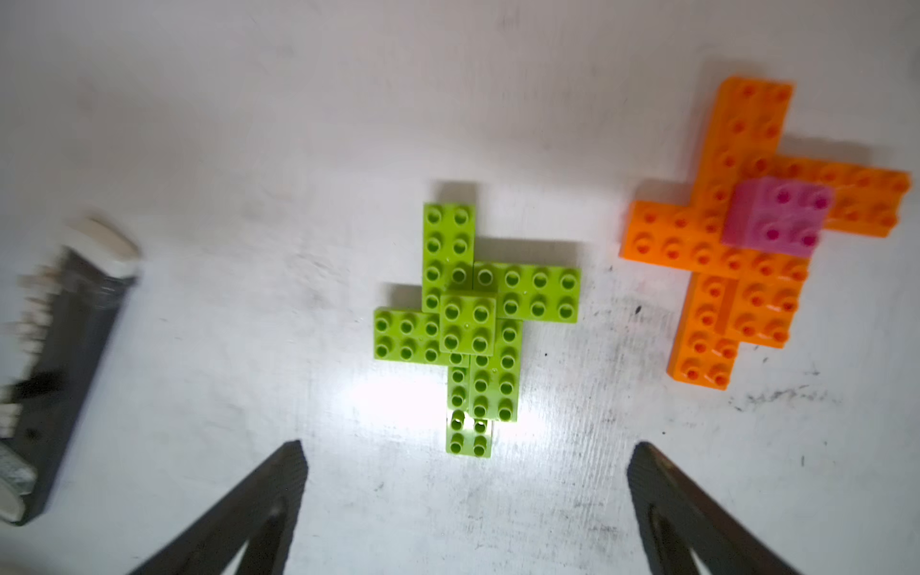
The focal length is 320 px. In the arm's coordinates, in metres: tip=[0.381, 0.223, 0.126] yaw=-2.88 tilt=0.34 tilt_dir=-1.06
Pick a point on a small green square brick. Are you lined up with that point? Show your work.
Small green square brick: pixel (467, 322)
Spot straight below the gripper: (482, 356)
Error right in the image ~ -0.009 m
Error up in the image ~ 0.018 m
Image right, in the arm's axes = (cos(yaw), sin(yaw)) = (cos(-2.88), sin(-2.88)) = (-0.966, -0.259)
Image up, in the arm's axes = (-sin(yaw), cos(yaw)) = (0.259, -0.966)
Move = error right * image right + error up * image up = -0.009 * (-0.966, -0.259) + 0.018 * (0.259, -0.966) = (0.013, -0.015) m
New position = tip + move = (0.381, 0.223) + (0.013, -0.015) = (0.394, 0.208) m
Length of the move = sqrt(0.013**2 + (-0.015)**2) = 0.01985 m
Lined up (within 0.02 m)? 0.01985 < 0.02, so yes
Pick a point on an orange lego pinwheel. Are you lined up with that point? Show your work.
Orange lego pinwheel: pixel (737, 238)
Spot straight below the gripper: (482, 356)
Error right in the image ~ 0.125 m
Error up in the image ~ 0.063 m
Image right, in the arm's axes = (cos(yaw), sin(yaw)) = (cos(-2.88), sin(-2.88)) = (-0.966, -0.259)
Image up, in the arm's axes = (-sin(yaw), cos(yaw)) = (0.259, -0.966)
Move = error right * image right + error up * image up = 0.125 * (-0.966, -0.259) + 0.063 * (0.259, -0.966) = (-0.104, -0.093) m
New position = tip + move = (0.381, 0.223) + (-0.104, -0.093) = (0.277, 0.130) m
Length of the move = sqrt((-0.104)**2 + (-0.093)**2) = 0.140 m
Lined up (within 0.02 m)? 0.140 >= 0.02, so no
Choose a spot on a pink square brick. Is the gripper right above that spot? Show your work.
Pink square brick: pixel (776, 216)
Spot straight below the gripper: (482, 356)
Error right in the image ~ 0.139 m
Error up in the image ~ 0.073 m
Image right, in the arm's axes = (cos(yaw), sin(yaw)) = (cos(-2.88), sin(-2.88)) = (-0.966, -0.259)
Image up, in the arm's axes = (-sin(yaw), cos(yaw)) = (0.259, -0.966)
Move = error right * image right + error up * image up = 0.139 * (-0.966, -0.259) + 0.073 * (0.259, -0.966) = (-0.115, -0.107) m
New position = tip + move = (0.381, 0.223) + (-0.115, -0.107) = (0.266, 0.116) m
Length of the move = sqrt((-0.115)**2 + (-0.107)**2) = 0.157 m
Lined up (within 0.02 m)? 0.157 >= 0.02, so no
